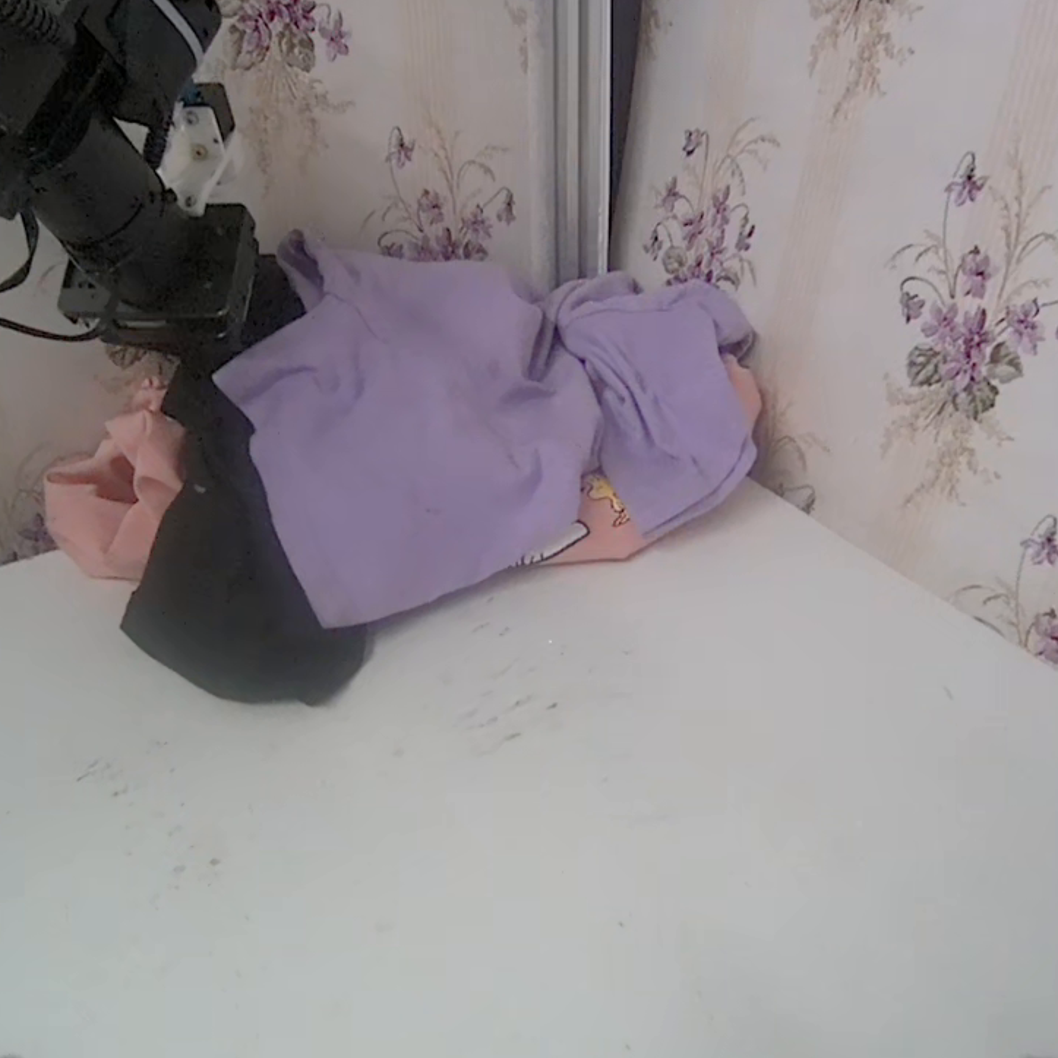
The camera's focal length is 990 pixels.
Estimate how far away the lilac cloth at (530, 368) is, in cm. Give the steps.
Physical size ≈ 33.1 cm
Endpoints: (251, 453), (736, 306)
Apparent size = sqrt((736 - 251)^2 + (453 - 306)^2) = 507 px
Distance = focal length * physical size / apparent size = 990 * 33.1 / 507 = 64.6 cm
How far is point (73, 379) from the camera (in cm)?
65.7
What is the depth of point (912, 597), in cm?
54.6
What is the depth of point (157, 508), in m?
0.549
